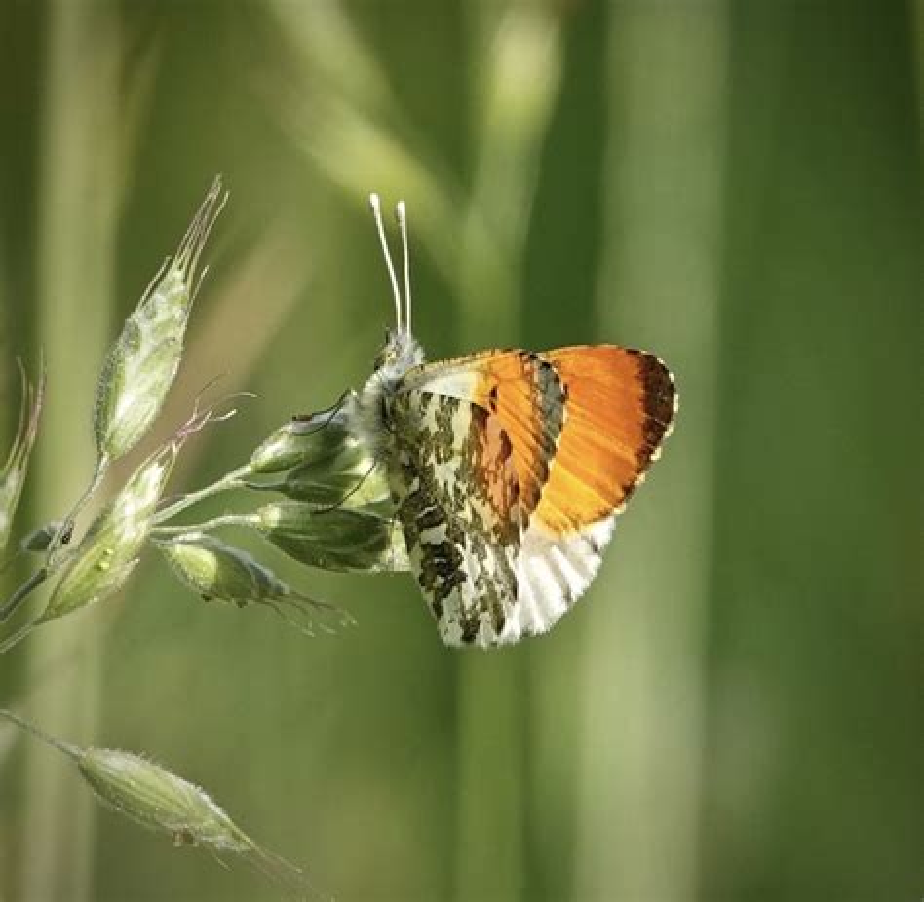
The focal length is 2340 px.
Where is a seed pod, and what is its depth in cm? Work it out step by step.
Location: (151, 343)
Opposite edges: (104, 460), (219, 180)
Size in the image = sqrt((219 - 104)**2 + (460 - 180)**2) = 303 px
True size ~ 2.1 cm
Depth = focal length * true size / size in the image = 2340 * 2.1 / 303 = 16.2 cm
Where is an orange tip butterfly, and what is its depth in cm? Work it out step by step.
Location: (505, 464)
Opposite edges: (400, 203), (537, 632)
Size in the image = sqrt((537 - 400)**2 + (632 - 203)**2) = 450 px
True size ~ 3.4 cm
Depth = focal length * true size / size in the image = 2340 * 3.4 / 450 = 17.7 cm
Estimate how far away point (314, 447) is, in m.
0.170
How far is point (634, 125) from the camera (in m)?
0.229
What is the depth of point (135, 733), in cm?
23.4
